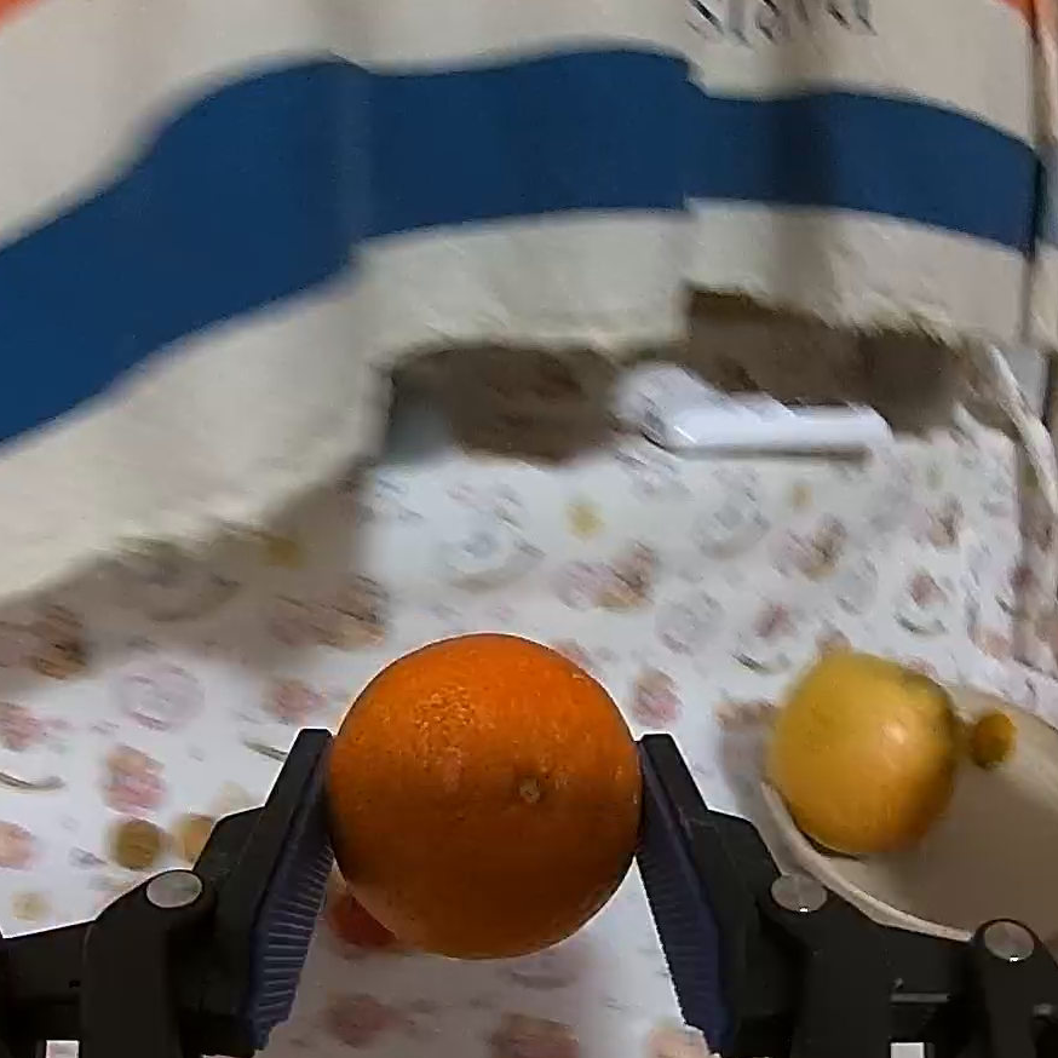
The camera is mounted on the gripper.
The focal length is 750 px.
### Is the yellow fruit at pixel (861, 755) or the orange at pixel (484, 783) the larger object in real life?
The yellow fruit

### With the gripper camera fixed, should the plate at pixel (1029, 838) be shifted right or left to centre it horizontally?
Left

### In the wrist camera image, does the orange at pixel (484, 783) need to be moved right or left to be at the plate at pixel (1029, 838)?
Right

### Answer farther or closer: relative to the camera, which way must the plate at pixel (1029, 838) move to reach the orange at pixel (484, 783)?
Closer

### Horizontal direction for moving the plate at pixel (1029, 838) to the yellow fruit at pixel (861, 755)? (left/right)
Left

